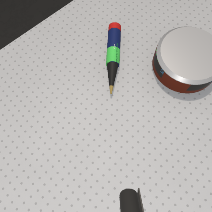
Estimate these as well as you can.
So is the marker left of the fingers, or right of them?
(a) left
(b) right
(a)

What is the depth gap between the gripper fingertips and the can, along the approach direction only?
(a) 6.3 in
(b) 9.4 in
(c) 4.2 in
(a)

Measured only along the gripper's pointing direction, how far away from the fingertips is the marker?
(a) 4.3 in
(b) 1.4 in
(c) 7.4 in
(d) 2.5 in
(c)

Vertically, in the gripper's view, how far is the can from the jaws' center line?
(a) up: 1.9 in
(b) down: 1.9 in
(a)

